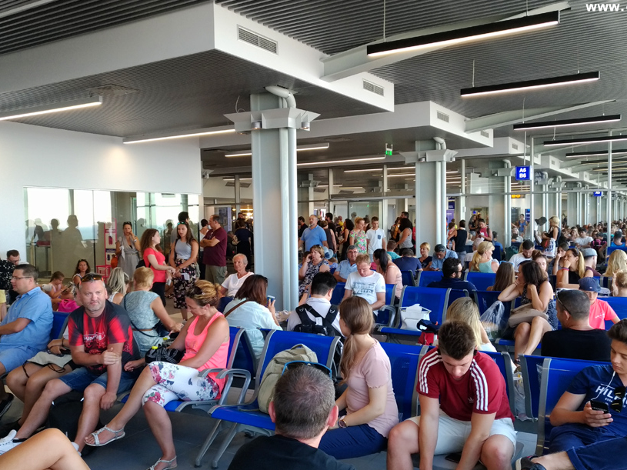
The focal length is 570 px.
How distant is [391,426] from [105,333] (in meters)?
2.23

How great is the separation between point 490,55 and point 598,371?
6.26 m

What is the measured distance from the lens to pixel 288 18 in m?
6.57

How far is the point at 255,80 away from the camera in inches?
289

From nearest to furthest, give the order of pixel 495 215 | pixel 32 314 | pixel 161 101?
pixel 32 314 → pixel 161 101 → pixel 495 215

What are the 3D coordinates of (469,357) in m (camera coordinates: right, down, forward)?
(0.76, 0.60, 2.78)

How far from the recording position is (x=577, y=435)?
2.80 m

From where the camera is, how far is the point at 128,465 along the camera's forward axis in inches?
149

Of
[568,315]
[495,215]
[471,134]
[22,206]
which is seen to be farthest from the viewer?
[495,215]

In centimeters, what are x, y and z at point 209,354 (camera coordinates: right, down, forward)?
(-73, 83, 398)

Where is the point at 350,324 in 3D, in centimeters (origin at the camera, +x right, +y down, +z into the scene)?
(22, 53, 338)

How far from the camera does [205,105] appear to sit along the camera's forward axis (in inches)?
361

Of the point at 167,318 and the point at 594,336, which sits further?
the point at 167,318

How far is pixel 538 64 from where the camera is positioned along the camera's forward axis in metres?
8.82

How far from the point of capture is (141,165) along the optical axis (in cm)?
1292

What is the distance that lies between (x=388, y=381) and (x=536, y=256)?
12.8ft

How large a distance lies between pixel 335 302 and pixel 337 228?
10279 millimetres

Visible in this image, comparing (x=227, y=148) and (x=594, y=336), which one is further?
(x=227, y=148)

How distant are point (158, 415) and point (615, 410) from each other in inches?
104

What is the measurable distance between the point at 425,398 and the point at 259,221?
18.5 ft

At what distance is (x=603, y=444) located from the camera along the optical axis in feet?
8.50

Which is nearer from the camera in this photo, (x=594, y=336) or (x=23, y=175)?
(x=594, y=336)

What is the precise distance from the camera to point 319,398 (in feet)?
5.95
